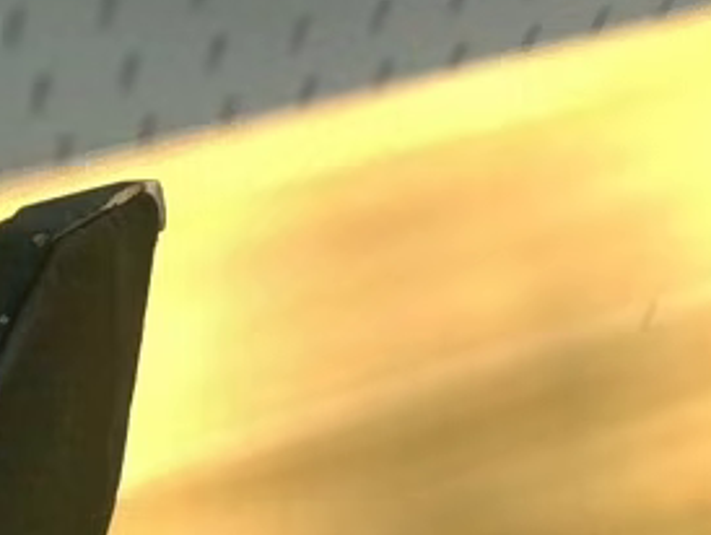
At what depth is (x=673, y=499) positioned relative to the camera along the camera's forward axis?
24.0 centimetres

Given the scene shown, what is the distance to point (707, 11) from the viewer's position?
0.33 metres

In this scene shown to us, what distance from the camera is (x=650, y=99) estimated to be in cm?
30.8

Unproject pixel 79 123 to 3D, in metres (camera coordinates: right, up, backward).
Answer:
(-0.078, 0.041, -0.291)

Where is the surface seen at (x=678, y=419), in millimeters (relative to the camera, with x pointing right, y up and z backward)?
(78, -36, -250)

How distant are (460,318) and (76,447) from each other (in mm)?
193

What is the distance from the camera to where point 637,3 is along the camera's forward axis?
0.31 m

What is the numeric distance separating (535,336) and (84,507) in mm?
192

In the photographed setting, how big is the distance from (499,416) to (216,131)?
0.12 metres

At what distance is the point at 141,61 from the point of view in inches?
10.93

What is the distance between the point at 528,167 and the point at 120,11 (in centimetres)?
12.2

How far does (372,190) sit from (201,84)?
0.189 ft

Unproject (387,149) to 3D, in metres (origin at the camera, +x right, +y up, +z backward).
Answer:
(0.010, 0.036, -0.304)

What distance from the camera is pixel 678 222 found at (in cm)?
28.2

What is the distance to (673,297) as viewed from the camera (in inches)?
10.56

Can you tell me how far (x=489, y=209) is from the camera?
11.41 inches

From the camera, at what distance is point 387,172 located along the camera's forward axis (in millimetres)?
299

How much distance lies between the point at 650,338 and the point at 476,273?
0.158ft
